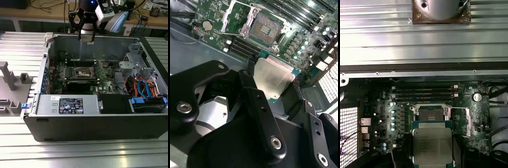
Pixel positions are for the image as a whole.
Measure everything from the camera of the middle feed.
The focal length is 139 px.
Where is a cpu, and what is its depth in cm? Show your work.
Pixel: (273, 75)
Edge pixels: (254, 67), (288, 86)
Apparent size = sqrt((288 - 254)**2 + (86 - 67)**2) = 39 px
Actual size ~ 4.3 cm
Depth = focal length * actual size / apparent size = 139 * 4.3 / 39 = 15.3 cm
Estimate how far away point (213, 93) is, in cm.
10.5
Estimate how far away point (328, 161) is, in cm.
6.9
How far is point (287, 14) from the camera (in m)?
0.278
